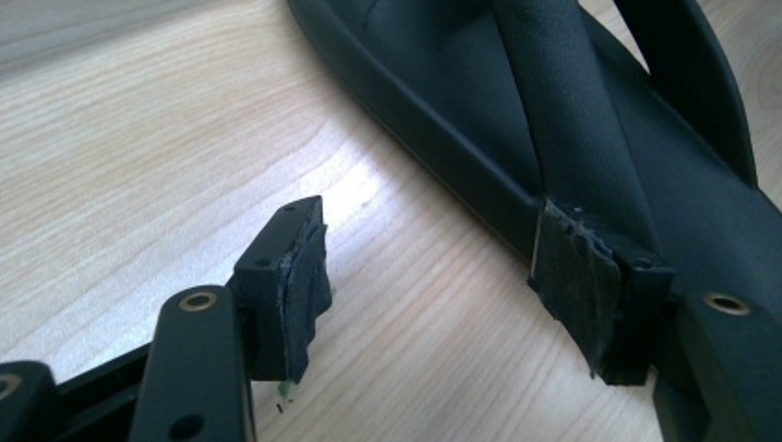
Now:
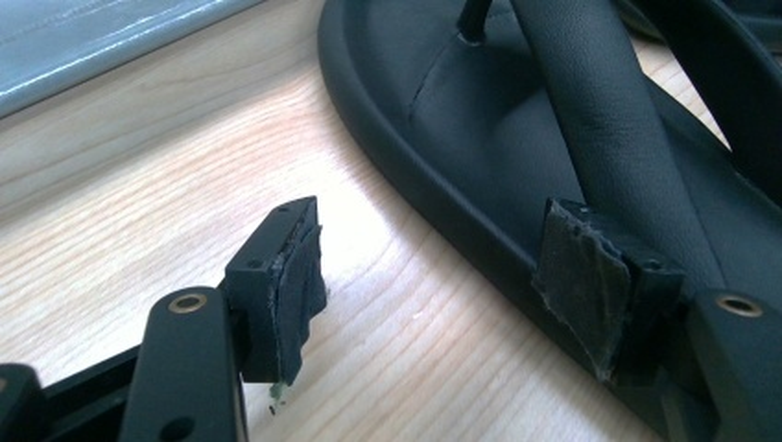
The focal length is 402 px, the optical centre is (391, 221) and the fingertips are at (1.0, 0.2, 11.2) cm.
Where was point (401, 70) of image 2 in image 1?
out of view
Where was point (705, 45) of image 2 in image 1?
out of view
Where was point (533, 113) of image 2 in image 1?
[478, 33]
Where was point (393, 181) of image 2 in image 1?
[351, 85]
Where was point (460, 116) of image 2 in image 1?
[411, 29]
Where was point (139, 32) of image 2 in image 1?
out of view
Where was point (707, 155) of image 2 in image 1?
[628, 75]
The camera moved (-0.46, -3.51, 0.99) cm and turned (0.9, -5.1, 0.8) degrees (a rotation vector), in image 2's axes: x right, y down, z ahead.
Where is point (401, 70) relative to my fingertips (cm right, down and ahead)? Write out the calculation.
Match in image 1: out of view, so can't triangulate
Depth ≈ 15.6 cm
Right of the camera = (x - centre x) · depth / focal length = (401 - 391) · 15.6 / 402 = 0.4 cm
Down from the camera = (y - centre y) · depth / focal length = (70 - 221) · 15.6 / 402 = -5.9 cm
From the fingertips = (right, down, depth) - fingertips = (0.4, -5.9, 15.6) - (1.0, 0.2, 11.2) = (-0.6, -6.1, 4.4) cm
Would the fingertips close on that exact spot? no
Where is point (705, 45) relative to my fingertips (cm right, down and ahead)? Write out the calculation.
Match in image 1: out of view, so can't triangulate
Depth ≈ 13.1 cm
Right of the camera ≈ 10.4 cm
Down from the camera ≈ -5.8 cm
From the fingertips = (right, down, depth) - fingertips = (10.4, -5.8, 13.1) - (1.0, 0.2, 11.2) = (9.4, -6.0, 1.9) cm
Would the fingertips close on that exact spot? no
